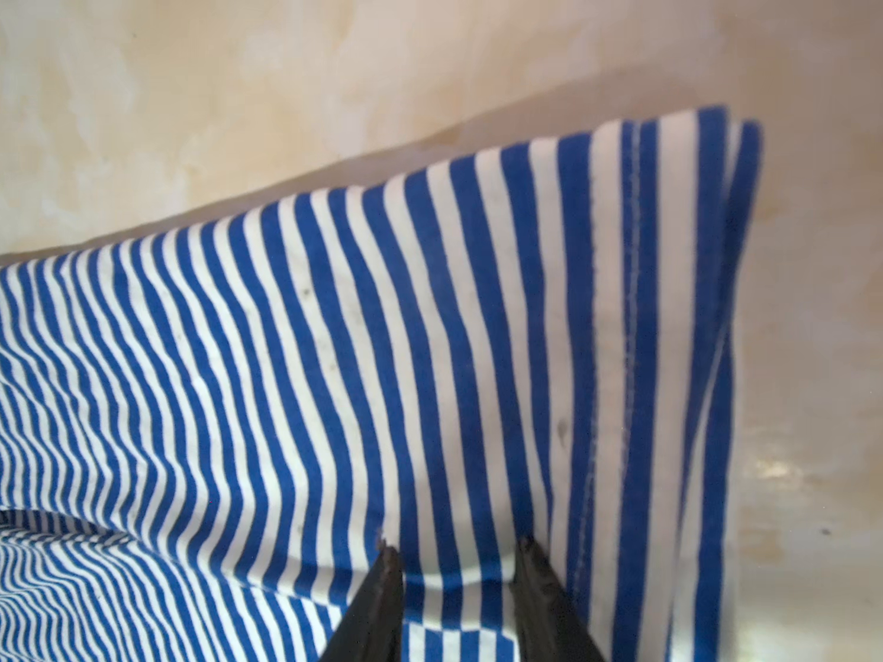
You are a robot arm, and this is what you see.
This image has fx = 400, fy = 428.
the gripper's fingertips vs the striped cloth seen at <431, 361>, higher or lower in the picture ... lower
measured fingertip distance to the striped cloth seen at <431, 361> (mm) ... 48
